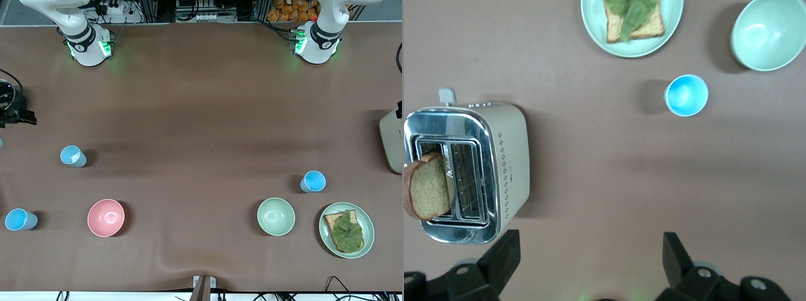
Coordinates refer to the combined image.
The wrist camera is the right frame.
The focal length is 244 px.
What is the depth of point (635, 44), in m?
0.50
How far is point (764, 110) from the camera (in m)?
0.53
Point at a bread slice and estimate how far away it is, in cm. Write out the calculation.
Location: (428, 193)
Endpoints: (421, 160), (428, 220)
Span in pixels = sqrt((428 - 421)^2 + (220 - 160)^2) = 60 px
Real span: about 10.1 cm
Distance = focal length * real span / span in pixels = 244 * 10.1 / 60 = 41.1 cm
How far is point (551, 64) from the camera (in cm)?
52.6
